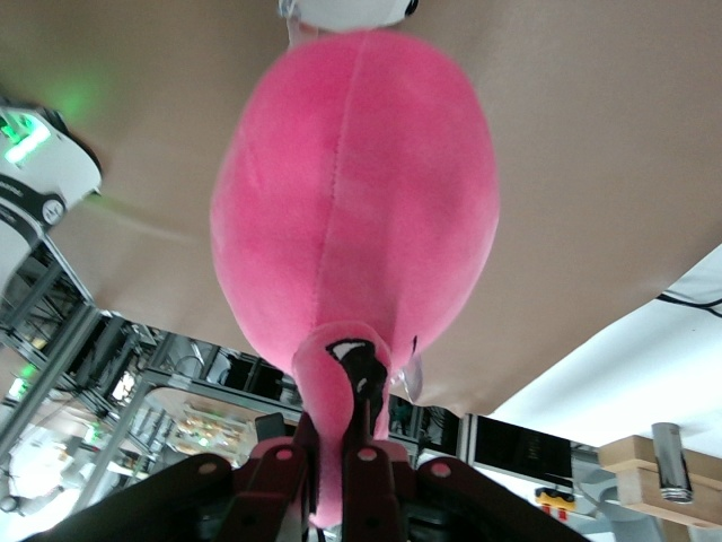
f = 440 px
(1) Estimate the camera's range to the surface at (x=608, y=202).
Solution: About 0.576 m.
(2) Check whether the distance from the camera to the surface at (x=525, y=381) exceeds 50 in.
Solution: No.
